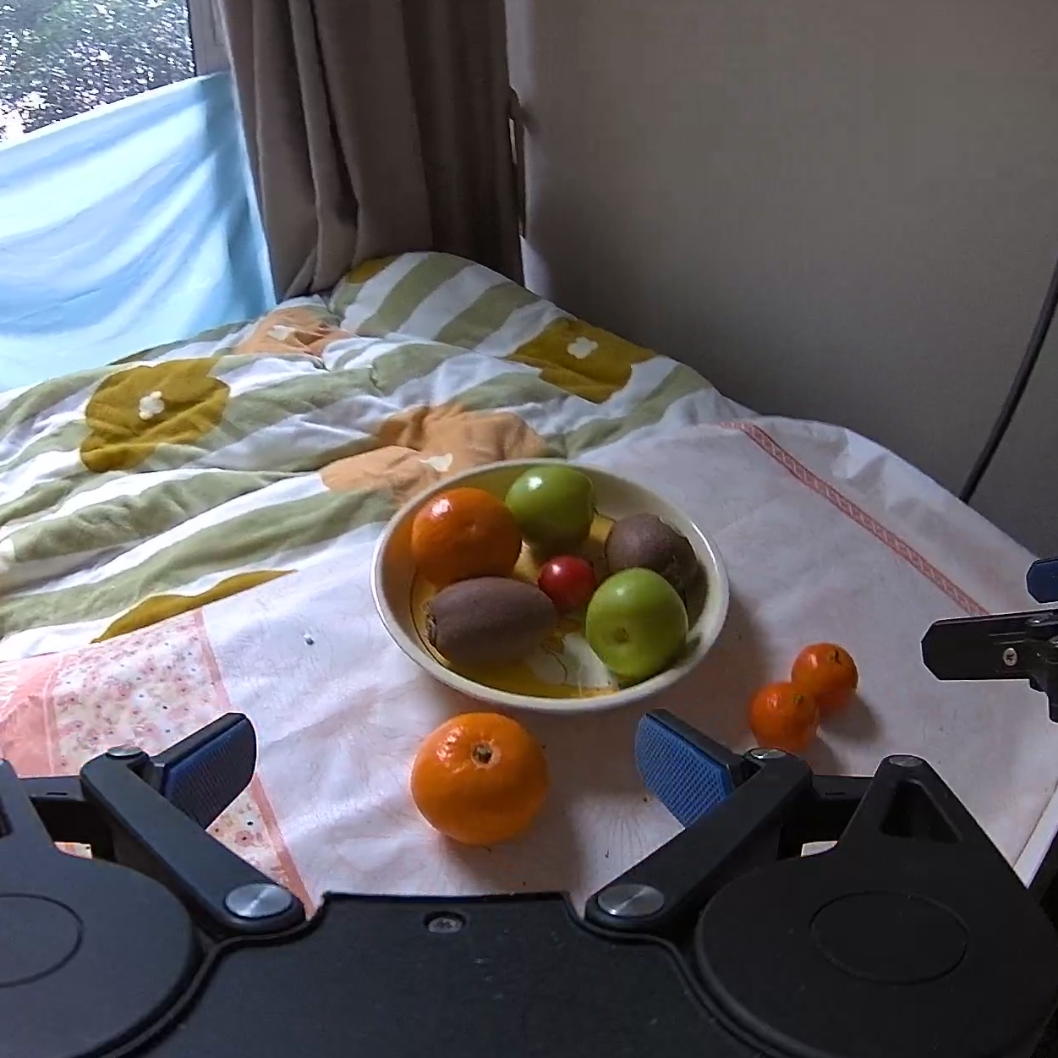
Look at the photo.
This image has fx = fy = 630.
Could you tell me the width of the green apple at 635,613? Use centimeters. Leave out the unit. 5.2
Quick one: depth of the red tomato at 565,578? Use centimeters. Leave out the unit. 34.6
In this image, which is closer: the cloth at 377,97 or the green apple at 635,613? green apple
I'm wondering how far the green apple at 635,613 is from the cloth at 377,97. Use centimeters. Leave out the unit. 122.3
